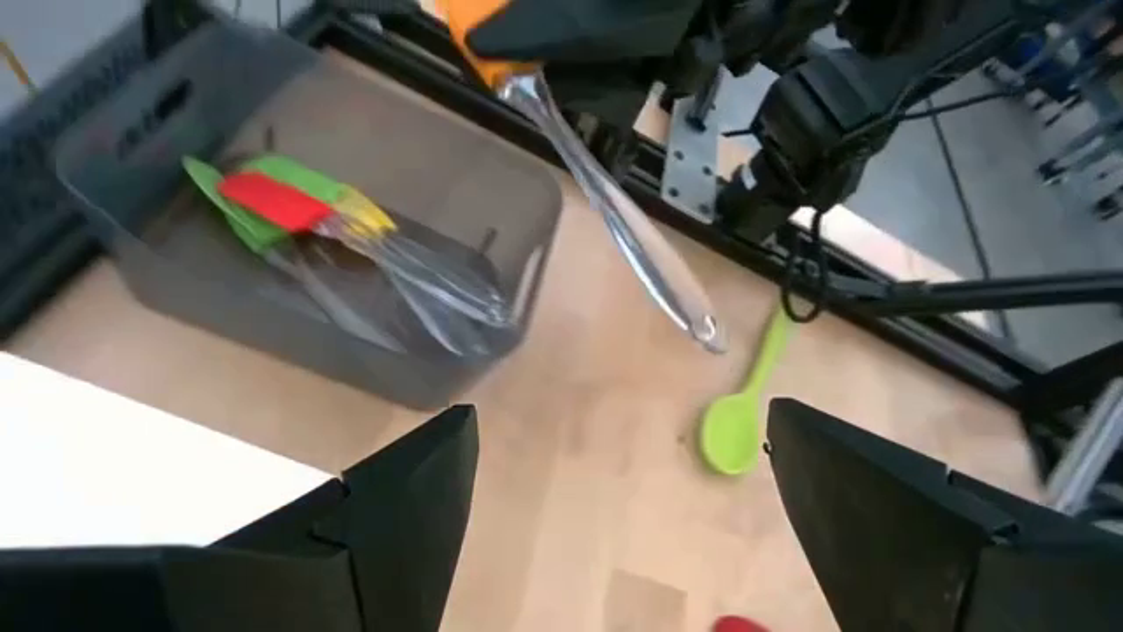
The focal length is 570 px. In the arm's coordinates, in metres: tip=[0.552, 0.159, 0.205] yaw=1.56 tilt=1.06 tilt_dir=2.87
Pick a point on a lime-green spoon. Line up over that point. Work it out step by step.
Lime-green spoon: pixel (730, 423)
Spot straight below the gripper: (401, 610)
Offset right in the image: about 0.192 m
Offset up in the image: about 0.125 m
Image right, in the arm's axes = (cos(yaw), sin(yaw)) = (cos(1.56), sin(1.56)) = (0.011, 1.000)
Image up, in the arm's axes = (-sin(yaw), cos(yaw)) = (-1.000, 0.011)
Move = offset right * image right + offset up * image up = 0.192 * (0.011, 1.000) + 0.125 * (-1.000, 0.011) = (-0.123, 0.193) m
Target = tip + move = (0.552, 0.159) + (-0.123, 0.193) = (0.429, 0.352) m
Distance to move = sqrt((-0.123)^2 + 0.193^2) = 0.229 m
Already lined up (within 0.02 m)? 0.229 >= 0.02, so no
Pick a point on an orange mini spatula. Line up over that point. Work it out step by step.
Orange mini spatula: pixel (516, 79)
Spot straight below the gripper: (401, 610)
Offset right in the image: about -0.022 m (measured in the arm's xy plane; from this camera angle, the point appears right of the landing spot)
Offset up in the image: about 0.135 m
Image right, in the arm's axes = (cos(yaw), sin(yaw)) = (cos(1.56), sin(1.56)) = (0.011, 1.000)
Image up, in the arm's axes = (-sin(yaw), cos(yaw)) = (-1.000, 0.011)
Move = offset right * image right + offset up * image up = -0.022 * (0.011, 1.000) + 0.135 * (-1.000, 0.011) = (-0.135, -0.021) m
Target = tip + move = (0.552, 0.159) + (-0.135, -0.021) = (0.417, 0.138) m
Distance to move = sqrt((-0.135)^2 + (-0.021)^2) = 0.137 m
Already lined up (within 0.02 m)? 0.137 >= 0.02, so no
